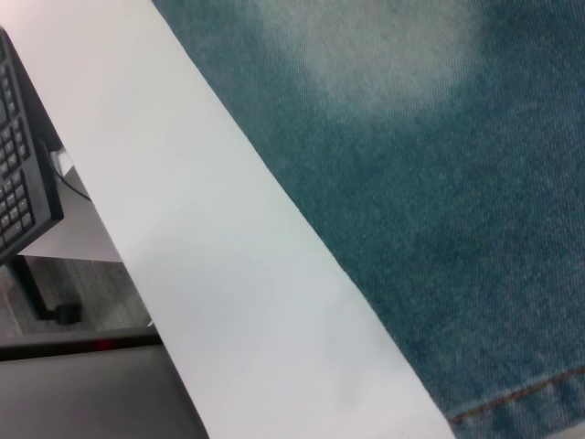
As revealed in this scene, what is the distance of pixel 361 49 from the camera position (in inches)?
9.12

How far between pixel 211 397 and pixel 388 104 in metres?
0.15

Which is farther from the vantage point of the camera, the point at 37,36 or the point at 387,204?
the point at 37,36

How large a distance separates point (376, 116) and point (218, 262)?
100 mm

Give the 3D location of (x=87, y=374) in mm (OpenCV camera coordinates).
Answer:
(-196, 143, 519)

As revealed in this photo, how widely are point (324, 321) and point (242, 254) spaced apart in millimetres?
52

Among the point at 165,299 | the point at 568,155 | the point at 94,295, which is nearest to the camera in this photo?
the point at 568,155

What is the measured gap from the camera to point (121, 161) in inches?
12.00

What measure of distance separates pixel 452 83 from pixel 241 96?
101 millimetres

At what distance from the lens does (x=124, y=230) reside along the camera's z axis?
0.976ft

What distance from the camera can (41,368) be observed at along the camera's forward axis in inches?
19.46

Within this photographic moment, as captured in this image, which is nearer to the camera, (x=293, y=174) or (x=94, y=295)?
(x=293, y=174)

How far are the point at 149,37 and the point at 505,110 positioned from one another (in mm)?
197

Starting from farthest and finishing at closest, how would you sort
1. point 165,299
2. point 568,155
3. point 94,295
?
point 94,295
point 165,299
point 568,155

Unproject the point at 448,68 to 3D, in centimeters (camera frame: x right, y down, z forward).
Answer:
(5.7, -5.8, 21.1)

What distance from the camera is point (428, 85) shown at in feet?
0.70

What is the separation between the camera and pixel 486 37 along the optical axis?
20.5 cm

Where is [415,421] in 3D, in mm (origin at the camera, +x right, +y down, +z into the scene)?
(43, 73, 205)

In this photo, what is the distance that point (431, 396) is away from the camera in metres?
0.20

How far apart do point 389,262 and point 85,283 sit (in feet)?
3.99

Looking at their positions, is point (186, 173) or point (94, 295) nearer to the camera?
point (186, 173)

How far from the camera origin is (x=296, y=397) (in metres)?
0.23

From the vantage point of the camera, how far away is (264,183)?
252 millimetres
